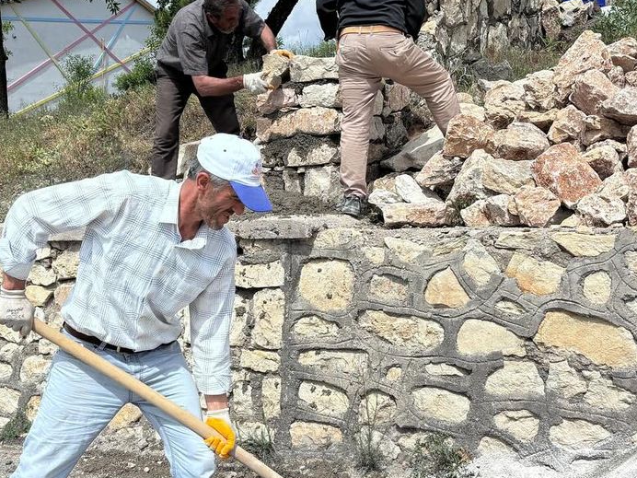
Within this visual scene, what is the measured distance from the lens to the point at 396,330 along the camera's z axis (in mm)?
4211

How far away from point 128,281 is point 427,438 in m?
1.88

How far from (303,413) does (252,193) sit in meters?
1.98

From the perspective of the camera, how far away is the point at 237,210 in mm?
2935

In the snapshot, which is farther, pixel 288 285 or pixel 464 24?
pixel 464 24

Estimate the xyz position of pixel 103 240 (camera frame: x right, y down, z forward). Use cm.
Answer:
(-76, 1, 291)

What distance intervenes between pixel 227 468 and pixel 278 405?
44 cm

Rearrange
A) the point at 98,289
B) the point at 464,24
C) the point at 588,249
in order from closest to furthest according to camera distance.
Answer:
1. the point at 98,289
2. the point at 588,249
3. the point at 464,24

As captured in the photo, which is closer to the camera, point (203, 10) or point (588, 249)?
point (588, 249)

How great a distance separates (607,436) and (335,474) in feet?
4.41

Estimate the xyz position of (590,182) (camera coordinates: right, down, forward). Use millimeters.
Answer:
(1315, -271, 4034)

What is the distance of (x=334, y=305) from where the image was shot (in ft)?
14.3

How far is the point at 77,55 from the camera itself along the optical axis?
23.8 metres

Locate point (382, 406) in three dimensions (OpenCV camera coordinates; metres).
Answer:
(0.33, 0.86, 4.23)

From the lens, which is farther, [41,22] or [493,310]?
[41,22]

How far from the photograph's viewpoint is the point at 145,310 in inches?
116

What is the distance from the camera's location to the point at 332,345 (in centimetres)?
436

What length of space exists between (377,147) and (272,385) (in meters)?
1.85

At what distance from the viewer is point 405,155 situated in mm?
5452

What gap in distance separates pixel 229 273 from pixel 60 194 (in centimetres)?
69

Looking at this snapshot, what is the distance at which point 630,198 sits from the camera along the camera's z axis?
12.7 feet

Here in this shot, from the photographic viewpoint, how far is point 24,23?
77.9ft

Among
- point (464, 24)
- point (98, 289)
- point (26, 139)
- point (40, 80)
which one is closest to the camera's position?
point (98, 289)
